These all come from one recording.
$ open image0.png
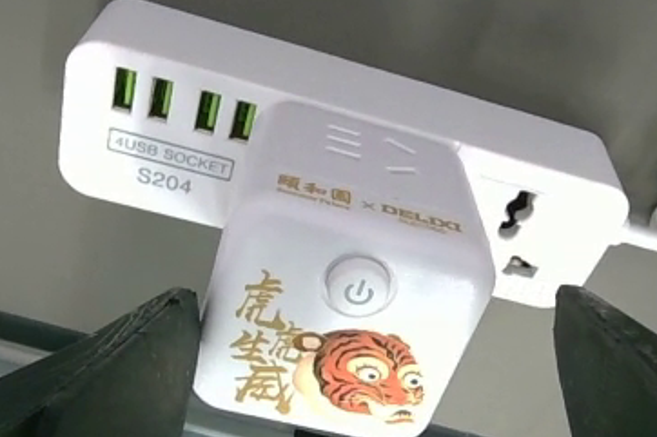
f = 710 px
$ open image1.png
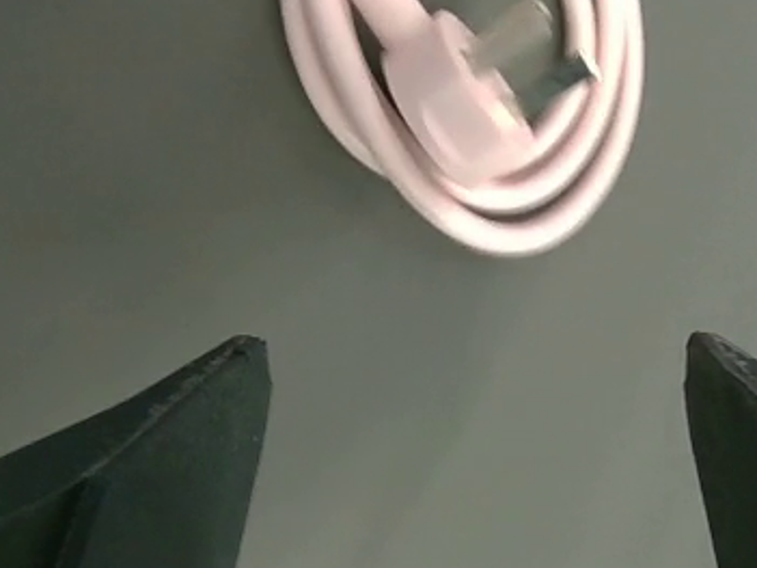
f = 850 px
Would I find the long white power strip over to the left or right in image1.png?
right
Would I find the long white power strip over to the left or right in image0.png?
left
